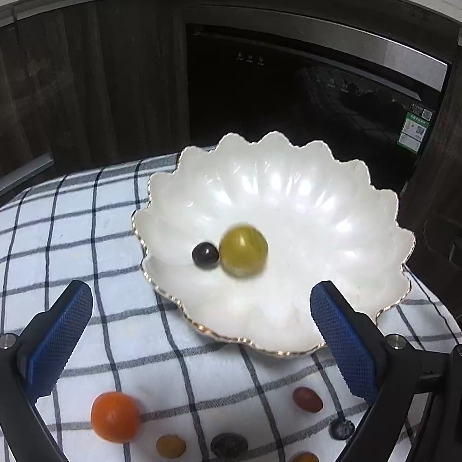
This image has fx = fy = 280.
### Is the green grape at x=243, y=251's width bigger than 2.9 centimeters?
yes

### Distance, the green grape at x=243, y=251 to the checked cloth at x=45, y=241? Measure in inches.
9.8

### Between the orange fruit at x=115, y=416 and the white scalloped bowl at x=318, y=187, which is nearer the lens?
orange fruit

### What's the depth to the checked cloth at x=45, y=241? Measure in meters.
0.319

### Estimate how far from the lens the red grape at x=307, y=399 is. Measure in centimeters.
17.8

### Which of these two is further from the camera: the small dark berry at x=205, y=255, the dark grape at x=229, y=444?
small dark berry

